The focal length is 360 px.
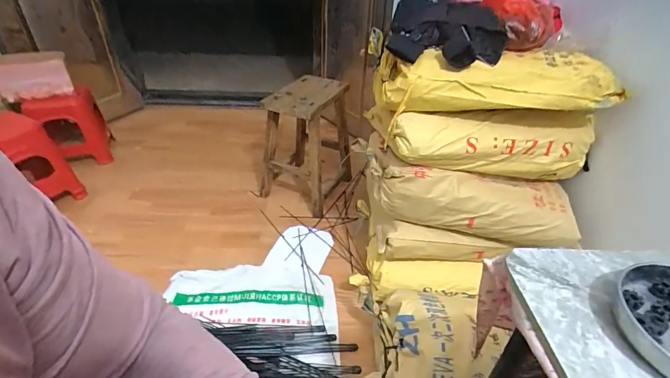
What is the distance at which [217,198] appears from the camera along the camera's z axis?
1.901m

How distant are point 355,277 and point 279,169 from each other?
0.785m

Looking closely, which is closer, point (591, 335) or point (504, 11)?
point (591, 335)

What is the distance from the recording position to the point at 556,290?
0.374 m

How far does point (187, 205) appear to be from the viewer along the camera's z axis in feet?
5.897

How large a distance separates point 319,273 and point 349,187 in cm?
63.5

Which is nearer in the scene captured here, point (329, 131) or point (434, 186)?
point (434, 186)

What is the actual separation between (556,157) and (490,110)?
0.291m

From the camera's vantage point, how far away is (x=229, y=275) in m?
1.409

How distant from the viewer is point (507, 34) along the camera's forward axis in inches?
38.41

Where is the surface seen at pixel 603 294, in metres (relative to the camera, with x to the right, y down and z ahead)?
(0.277, 0.108, 0.373)

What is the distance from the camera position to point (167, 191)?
1906mm

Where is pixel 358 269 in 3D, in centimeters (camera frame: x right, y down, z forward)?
(9.2, 31.2, 139.7)

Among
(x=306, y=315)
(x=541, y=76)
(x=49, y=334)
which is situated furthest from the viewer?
(x=306, y=315)

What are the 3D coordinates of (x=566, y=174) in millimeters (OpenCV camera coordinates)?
(754, -48, 1177)

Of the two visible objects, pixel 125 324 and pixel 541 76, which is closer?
pixel 125 324

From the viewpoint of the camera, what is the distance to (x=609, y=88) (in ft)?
3.085

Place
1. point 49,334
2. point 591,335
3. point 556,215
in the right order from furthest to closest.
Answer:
point 556,215
point 591,335
point 49,334

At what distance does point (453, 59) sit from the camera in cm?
93.6

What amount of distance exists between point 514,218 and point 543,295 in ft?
2.636

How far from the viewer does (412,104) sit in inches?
39.97

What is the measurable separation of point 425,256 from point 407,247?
0.086 metres

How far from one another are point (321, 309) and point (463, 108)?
805 mm
